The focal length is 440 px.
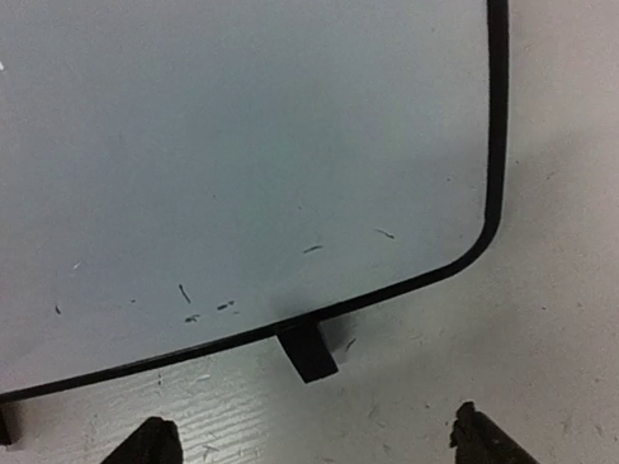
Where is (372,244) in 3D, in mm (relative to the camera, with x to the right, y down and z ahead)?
(19, 4, 131)

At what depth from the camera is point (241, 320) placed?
141 mm

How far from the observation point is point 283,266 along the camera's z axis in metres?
0.128

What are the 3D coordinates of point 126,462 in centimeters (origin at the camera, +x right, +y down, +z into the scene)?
(-3.6, 4.5, 7.3)

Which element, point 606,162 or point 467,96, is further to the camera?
point 606,162

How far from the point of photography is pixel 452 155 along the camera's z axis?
0.375 feet

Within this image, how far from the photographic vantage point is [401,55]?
0.091 meters

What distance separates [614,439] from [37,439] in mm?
257

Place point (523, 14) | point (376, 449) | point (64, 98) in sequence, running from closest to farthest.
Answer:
point (64, 98)
point (376, 449)
point (523, 14)

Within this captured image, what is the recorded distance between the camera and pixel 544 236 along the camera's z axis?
0.172 meters

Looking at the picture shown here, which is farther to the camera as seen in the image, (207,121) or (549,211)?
(549,211)

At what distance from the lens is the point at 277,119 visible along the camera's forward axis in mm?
96

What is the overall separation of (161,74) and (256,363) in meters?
0.117

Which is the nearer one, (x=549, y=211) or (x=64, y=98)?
(x=64, y=98)

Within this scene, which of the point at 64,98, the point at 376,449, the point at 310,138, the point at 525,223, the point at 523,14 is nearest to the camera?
the point at 64,98

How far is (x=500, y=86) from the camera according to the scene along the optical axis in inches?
4.01

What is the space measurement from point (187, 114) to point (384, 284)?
0.088m

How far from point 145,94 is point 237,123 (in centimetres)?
2.2

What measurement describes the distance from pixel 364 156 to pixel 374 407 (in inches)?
3.95

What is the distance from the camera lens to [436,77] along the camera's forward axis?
9.7cm

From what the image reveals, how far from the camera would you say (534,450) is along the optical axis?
14.8cm

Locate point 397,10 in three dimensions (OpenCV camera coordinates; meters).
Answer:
(0.019, -0.047, 0.083)

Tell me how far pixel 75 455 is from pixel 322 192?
0.514 ft
